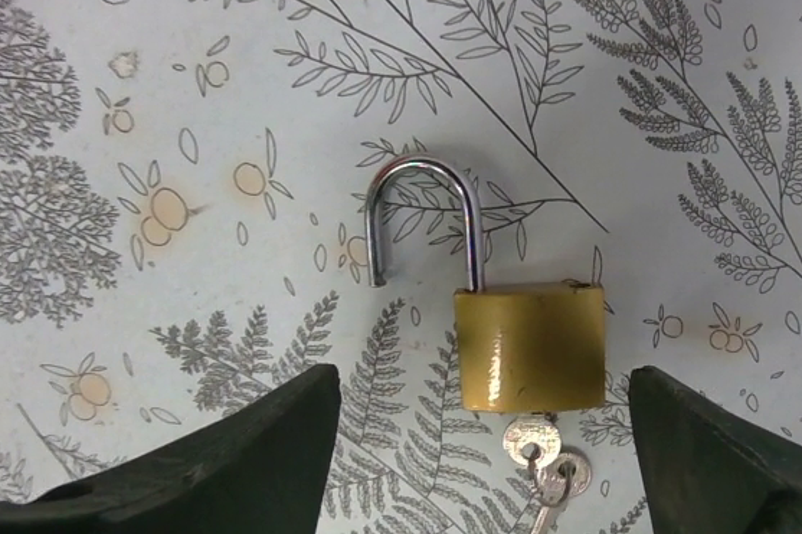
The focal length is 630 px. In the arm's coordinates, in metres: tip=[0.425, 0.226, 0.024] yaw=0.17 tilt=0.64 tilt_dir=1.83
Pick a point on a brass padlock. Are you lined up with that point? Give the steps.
Brass padlock: pixel (529, 327)
Where the gripper would land if it went straight down: (484, 375)
Error right in the picture ≈ 0.011 m
Error up in the picture ≈ 0.012 m
Picture right, in the arm's axes = (cos(yaw), sin(yaw)) = (cos(0.17), sin(0.17)) = (0.986, 0.169)
Picture up, in the arm's axes = (-sin(yaw), cos(yaw)) = (-0.169, 0.986)
Move = error right · picture right + error up · picture up = 0.011 · (0.986, 0.169) + 0.012 · (-0.169, 0.986) = (0.009, 0.014) m
Target = tip + move = (0.425, 0.226) + (0.009, 0.014) = (0.434, 0.240) m
Length of the move = √(0.009² + 0.014²) = 0.017 m
Lined up (within 0.02 m)? 0.017 < 0.02, so yes
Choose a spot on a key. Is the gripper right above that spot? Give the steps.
Key: pixel (572, 464)
Where the gripper would land if it went straight down: (484, 375)
Error right in the picture ≈ 0.024 m
Error up in the picture ≈ -0.033 m
Picture right, in the arm's axes = (cos(yaw), sin(yaw)) = (cos(0.17), sin(0.17)) = (0.986, 0.169)
Picture up, in the arm's axes = (-sin(yaw), cos(yaw)) = (-0.169, 0.986)
Move = error right · picture right + error up · picture up = 0.024 · (0.986, 0.169) + (-0.033) · (-0.169, 0.986) = (0.029, -0.028) m
Target = tip + move = (0.425, 0.226) + (0.029, -0.028) = (0.454, 0.198) m
Length of the move = √(0.029² + (-0.028)²) = 0.040 m
Lined up (within 0.02 m)? 0.040 ≥ 0.02, so no
